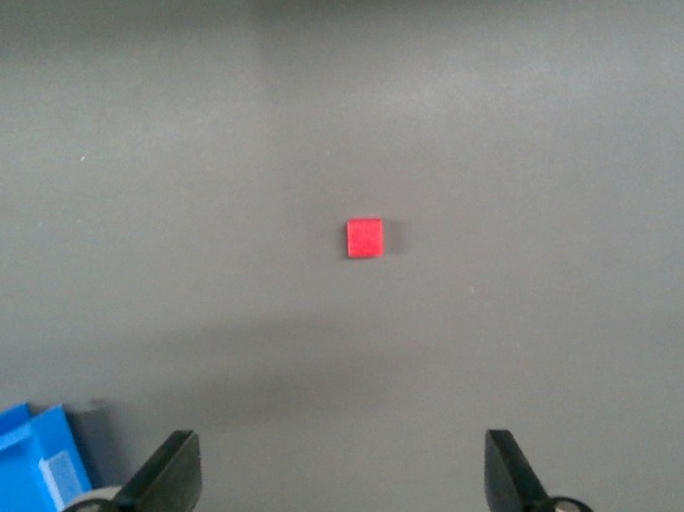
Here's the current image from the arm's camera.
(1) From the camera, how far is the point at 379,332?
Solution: 565 millimeters
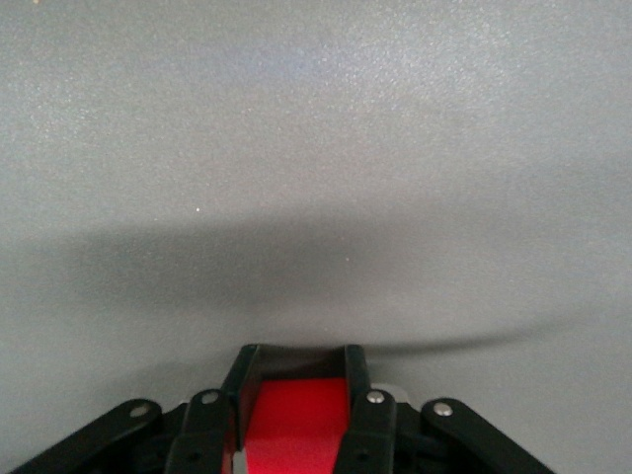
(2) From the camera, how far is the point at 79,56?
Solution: 133 millimeters
